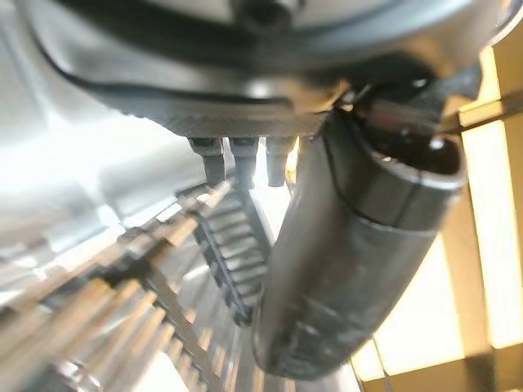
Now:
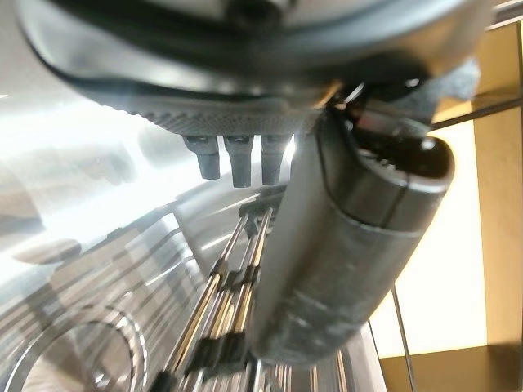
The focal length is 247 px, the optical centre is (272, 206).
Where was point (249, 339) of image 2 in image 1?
on the gripper
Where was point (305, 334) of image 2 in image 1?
on the gripper
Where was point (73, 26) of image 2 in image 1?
on the gripper
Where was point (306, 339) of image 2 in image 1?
on the gripper
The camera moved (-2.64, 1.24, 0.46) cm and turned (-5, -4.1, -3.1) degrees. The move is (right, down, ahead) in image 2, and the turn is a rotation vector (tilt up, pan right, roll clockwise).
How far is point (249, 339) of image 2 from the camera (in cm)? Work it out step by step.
In image 1: it moves with the camera, so can't triangulate
Estimated depth ≈ 8.1 cm
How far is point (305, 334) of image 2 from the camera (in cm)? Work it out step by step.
In image 1: it moves with the camera, so can't triangulate
Estimated depth ≈ 6.2 cm
